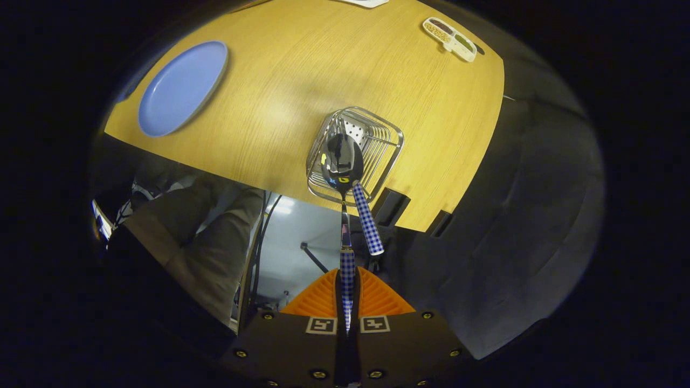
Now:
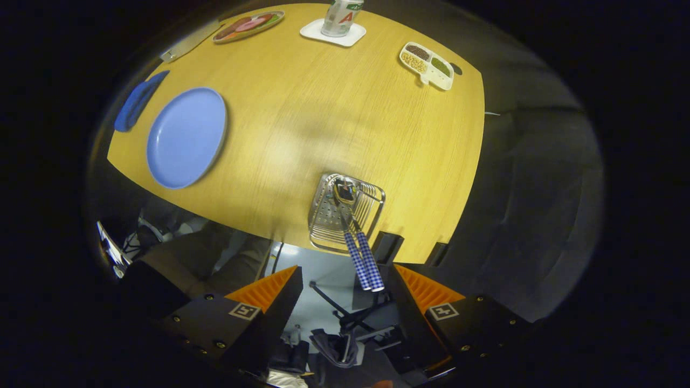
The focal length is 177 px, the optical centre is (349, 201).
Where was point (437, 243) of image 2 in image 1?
[442, 212]
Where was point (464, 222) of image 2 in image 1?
[467, 196]
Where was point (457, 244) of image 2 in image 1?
[460, 217]
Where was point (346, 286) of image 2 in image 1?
[337, 250]
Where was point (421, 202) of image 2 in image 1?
[432, 163]
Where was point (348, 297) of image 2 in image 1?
[337, 262]
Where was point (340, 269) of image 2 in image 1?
[333, 230]
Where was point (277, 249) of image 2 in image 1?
[270, 207]
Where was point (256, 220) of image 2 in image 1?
[246, 167]
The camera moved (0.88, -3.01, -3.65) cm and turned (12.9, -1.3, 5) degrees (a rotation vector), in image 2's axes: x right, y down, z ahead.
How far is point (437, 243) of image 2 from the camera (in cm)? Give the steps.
Match in image 1: (442, 212)
Lens distortion: too large to triangulate
Estimated depth: about 38.4 cm
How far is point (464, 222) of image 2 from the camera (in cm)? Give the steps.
Match in image 1: (467, 196)
Lens distortion: too large to triangulate
Estimated depth: about 59.0 cm
